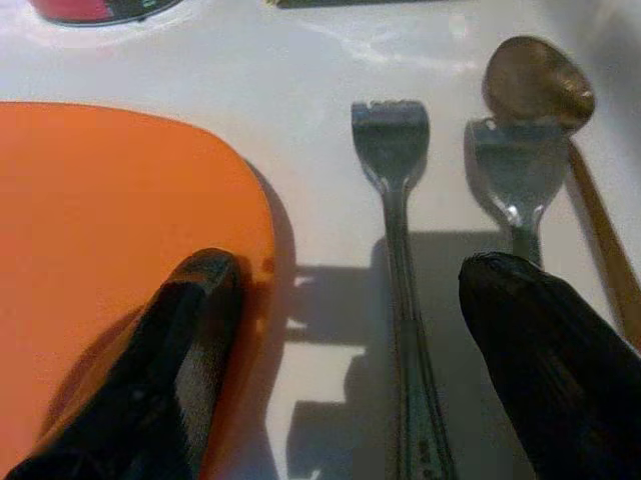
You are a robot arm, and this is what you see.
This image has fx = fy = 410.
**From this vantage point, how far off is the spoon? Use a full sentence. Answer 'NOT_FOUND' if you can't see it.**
From where the picture was taken, the spoon is about 16.0cm away.

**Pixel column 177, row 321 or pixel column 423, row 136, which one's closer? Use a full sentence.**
Comparing pixel column 423, row 136 and pixel column 177, row 321, the smaller distance from the camera belongs to pixel column 177, row 321.

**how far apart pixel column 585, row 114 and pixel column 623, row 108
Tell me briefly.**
Pixel column 585, row 114 and pixel column 623, row 108 are 1.1cm apart.

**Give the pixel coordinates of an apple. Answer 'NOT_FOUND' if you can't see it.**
NOT_FOUND

